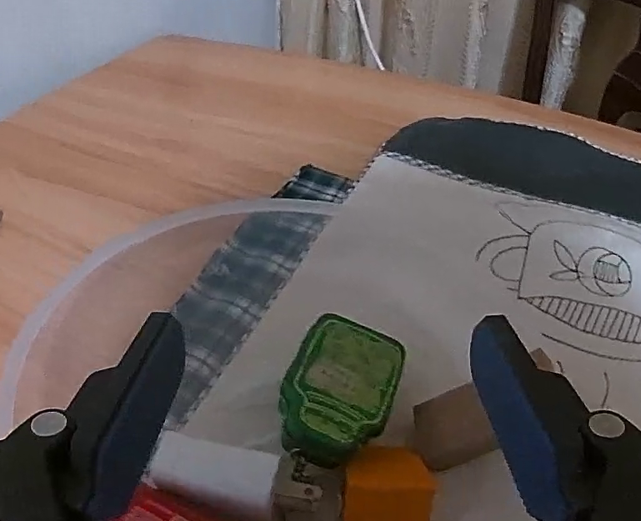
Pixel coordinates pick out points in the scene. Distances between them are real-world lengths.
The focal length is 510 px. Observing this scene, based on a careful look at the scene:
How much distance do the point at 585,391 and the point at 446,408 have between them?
0.082 metres

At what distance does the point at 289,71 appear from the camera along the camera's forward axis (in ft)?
1.663

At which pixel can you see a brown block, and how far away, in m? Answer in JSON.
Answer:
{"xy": [453, 424], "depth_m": 0.188}

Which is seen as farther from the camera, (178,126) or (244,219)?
(178,126)

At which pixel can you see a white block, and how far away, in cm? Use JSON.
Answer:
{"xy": [216, 474], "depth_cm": 16.0}

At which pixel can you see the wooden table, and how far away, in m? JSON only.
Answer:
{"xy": [124, 137], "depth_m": 0.393}

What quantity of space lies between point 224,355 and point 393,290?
0.093m

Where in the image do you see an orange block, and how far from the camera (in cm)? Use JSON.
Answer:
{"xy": [387, 512], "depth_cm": 15.8}

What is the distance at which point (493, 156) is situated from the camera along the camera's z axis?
361 millimetres

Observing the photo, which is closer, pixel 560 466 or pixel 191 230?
pixel 560 466

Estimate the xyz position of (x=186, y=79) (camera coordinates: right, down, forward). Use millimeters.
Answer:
(-138, -181, 485)

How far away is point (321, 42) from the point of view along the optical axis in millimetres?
755

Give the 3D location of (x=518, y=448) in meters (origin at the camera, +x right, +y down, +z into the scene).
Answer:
(0.036, 0.036, 0.086)

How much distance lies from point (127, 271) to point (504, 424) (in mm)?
218

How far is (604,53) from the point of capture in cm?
55.6

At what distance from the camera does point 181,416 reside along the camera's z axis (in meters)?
0.207

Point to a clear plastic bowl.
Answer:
(57, 295)

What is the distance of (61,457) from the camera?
0.071 meters

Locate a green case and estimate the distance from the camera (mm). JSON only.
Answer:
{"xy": [345, 378], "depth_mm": 193}

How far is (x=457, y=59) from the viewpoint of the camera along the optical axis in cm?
64.6

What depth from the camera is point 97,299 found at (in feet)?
0.765

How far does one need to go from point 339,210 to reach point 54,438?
0.828 feet

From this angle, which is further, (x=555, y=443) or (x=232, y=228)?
(x=232, y=228)
